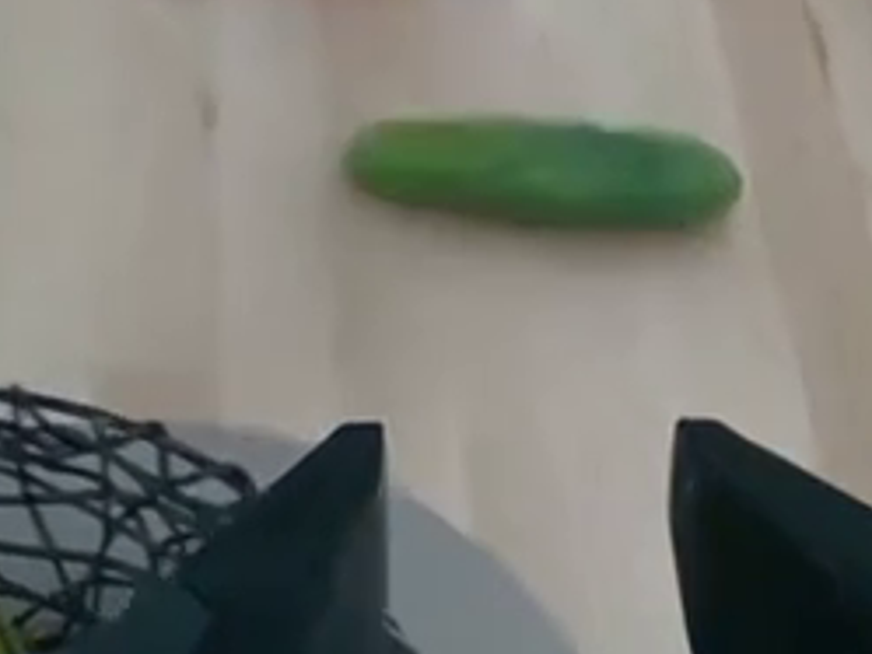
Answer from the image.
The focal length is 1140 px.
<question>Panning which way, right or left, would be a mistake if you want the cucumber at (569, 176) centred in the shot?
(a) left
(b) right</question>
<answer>a</answer>
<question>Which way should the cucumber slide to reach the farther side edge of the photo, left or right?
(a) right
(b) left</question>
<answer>b</answer>
